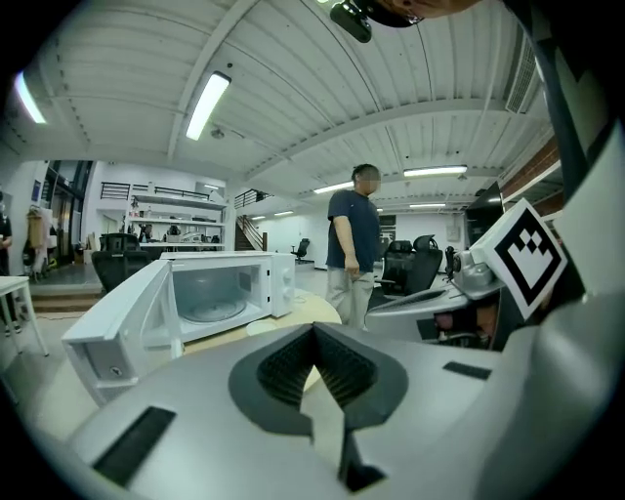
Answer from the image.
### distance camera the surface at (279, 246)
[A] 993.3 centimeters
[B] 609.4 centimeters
[B] 609.4 centimeters

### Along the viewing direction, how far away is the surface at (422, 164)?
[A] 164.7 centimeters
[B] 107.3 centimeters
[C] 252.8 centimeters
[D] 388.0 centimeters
[C] 252.8 centimeters

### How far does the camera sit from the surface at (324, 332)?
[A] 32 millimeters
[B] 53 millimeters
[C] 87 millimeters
[C] 87 millimeters

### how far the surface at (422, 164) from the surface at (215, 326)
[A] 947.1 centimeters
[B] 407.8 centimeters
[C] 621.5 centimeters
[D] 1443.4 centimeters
[B] 407.8 centimeters

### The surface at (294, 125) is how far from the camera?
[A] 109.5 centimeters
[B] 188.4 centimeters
[B] 188.4 centimeters

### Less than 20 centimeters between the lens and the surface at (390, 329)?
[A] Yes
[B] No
[A] Yes

